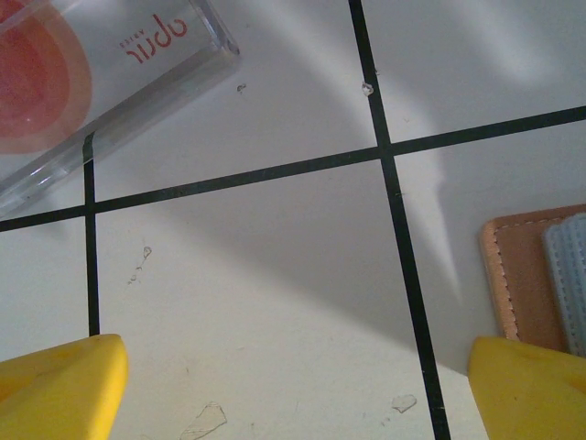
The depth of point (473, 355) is 92 mm.
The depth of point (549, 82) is 102 mm.
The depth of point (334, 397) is 99 mm.
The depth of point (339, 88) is 114 mm.
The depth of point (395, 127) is 108 mm.
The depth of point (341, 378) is 100 mm.
